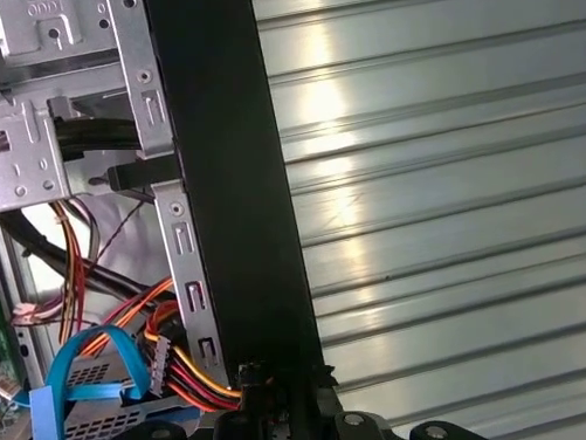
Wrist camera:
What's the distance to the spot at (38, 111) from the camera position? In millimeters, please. Around 159mm
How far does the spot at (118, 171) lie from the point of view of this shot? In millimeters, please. Around 160mm
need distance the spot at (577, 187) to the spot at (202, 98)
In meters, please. Around 0.342m
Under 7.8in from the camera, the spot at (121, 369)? No
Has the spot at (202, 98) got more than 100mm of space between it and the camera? Yes
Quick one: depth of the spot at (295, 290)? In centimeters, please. Around 17.1cm
